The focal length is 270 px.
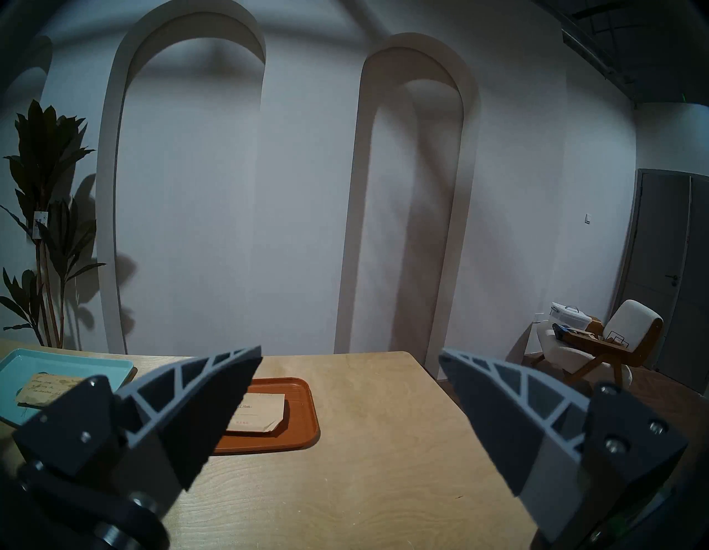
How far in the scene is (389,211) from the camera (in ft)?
5.78

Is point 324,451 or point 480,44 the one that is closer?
point 324,451

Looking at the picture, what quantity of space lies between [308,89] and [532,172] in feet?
5.29

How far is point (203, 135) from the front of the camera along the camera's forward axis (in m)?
1.36

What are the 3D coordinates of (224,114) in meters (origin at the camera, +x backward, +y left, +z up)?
(-1.361, 0.690, 0.874)

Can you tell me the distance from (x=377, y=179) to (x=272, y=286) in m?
0.93

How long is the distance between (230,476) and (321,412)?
0.18 metres

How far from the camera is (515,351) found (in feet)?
6.91

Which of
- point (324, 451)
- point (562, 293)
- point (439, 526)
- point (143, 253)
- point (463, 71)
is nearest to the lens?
point (439, 526)

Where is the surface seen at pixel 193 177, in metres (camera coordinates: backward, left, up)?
(-1.393, 0.867, 0.531)

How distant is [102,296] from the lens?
1238mm

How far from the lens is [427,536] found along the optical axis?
264mm

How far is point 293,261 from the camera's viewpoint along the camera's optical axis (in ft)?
4.86

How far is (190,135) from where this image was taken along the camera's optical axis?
1.34 m

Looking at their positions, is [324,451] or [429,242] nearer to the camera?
[324,451]

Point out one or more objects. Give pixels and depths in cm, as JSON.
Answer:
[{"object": "orange-brown tray", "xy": [302, 422], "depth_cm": 43.2}]

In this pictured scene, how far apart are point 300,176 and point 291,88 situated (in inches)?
17.63

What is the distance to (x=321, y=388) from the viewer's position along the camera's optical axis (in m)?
0.53
